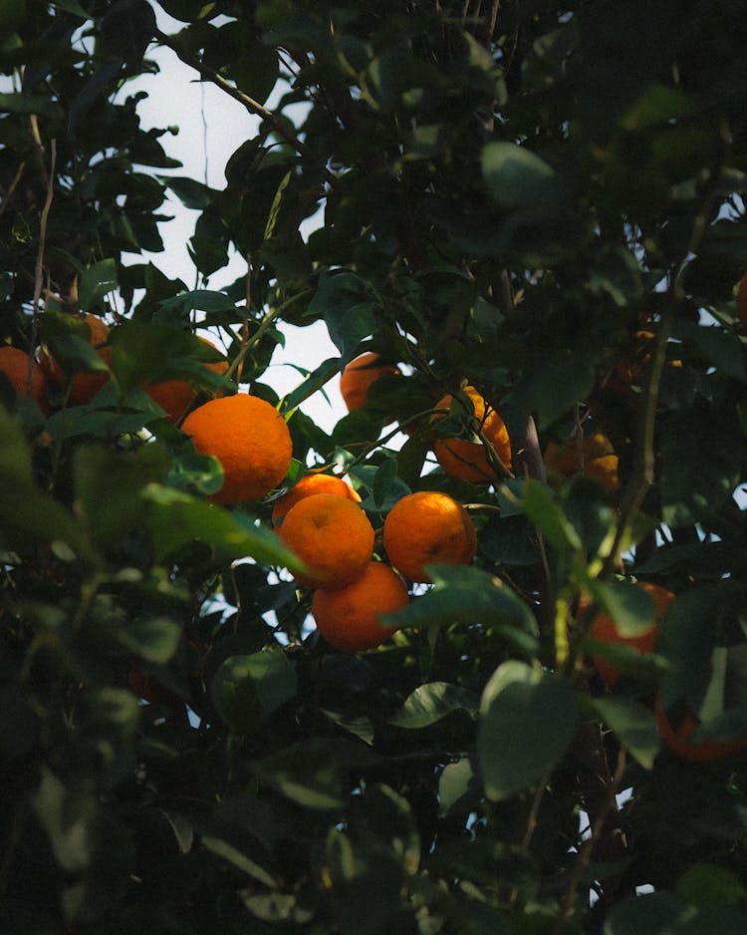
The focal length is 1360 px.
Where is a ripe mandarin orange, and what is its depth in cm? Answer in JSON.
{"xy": [242, 445], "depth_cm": 98.3}
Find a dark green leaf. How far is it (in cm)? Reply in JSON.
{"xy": [523, 728], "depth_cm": 72.6}
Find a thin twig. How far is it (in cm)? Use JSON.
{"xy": [40, 249], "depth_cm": 97.3}
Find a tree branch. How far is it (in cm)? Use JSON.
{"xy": [233, 91], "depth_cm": 111.2}
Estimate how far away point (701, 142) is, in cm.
77.7
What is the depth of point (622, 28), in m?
0.809
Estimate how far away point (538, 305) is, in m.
0.871
